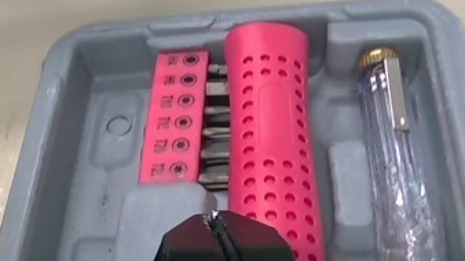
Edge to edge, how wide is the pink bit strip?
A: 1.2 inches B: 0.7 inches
B

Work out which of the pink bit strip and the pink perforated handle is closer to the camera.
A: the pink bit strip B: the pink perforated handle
B

